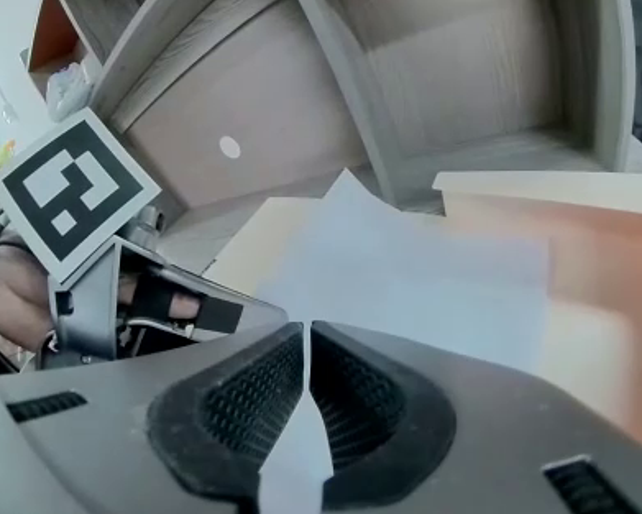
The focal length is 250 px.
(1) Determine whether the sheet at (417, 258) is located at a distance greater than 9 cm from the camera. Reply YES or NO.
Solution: YES.
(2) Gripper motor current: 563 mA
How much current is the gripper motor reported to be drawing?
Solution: 563 mA
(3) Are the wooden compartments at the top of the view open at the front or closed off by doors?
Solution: The compartments are open at the front.
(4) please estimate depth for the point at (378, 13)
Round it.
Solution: 20 cm.
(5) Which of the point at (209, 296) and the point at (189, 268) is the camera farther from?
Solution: The point at (189, 268).
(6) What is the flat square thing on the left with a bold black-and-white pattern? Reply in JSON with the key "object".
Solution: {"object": "fiducial marker tag"}
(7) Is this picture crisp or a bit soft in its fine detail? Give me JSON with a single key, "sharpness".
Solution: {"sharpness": "a bit soft"}
